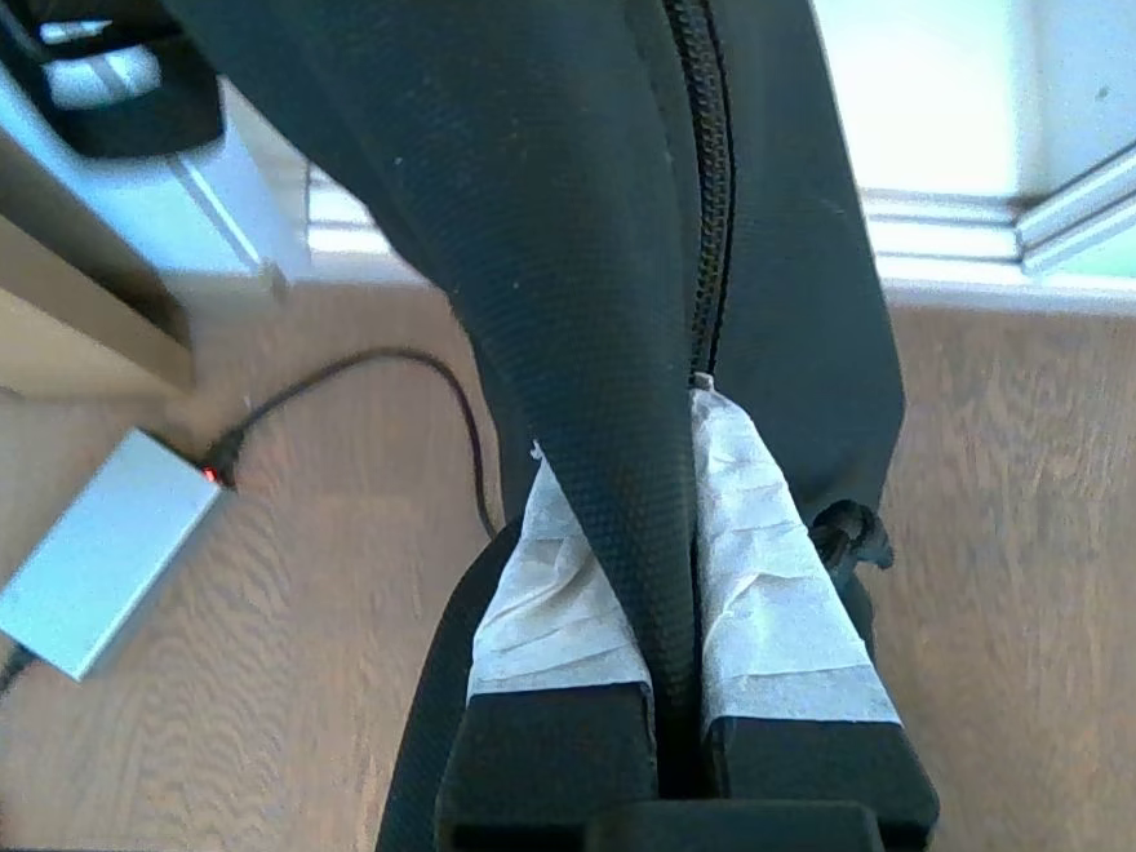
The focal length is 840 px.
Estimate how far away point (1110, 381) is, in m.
0.993
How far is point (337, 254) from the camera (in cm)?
83.8
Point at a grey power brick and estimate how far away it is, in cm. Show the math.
Location: (102, 555)
Endpoints: (30, 653), (177, 454)
Span in the image = √((177 − 30)² + (653 − 454)²) = 247 px
Real span ≈ 21.8 cm
Depth = focal length × real span ÷ span in the image = 840 × 21.8 ÷ 247 = 74.1 cm
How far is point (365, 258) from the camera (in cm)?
83.6
